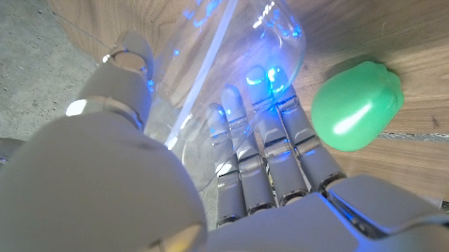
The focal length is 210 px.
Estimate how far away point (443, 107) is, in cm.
19.7
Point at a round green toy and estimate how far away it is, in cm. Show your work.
Pixel: (357, 104)
Edge pixels: (330, 78), (382, 130)
Apparent size = √((382 − 330)² + (130 − 78)²) = 74 px
True size ≈ 6.4 cm
Depth = focal length × true size / apparent size = 210 × 6.4 / 74 = 18.2 cm
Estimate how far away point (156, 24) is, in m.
0.299
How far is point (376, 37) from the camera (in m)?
0.163
